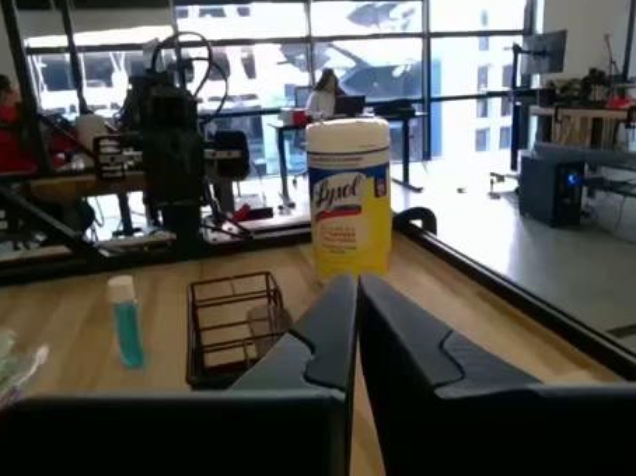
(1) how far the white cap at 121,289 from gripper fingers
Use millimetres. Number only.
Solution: 391
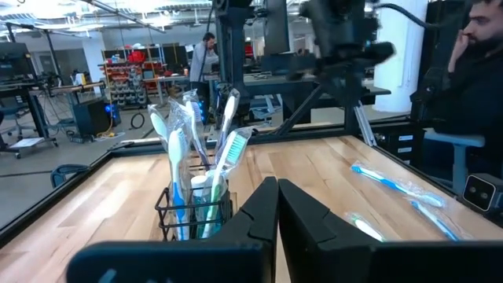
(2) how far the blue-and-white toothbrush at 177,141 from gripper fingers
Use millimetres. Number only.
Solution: 155
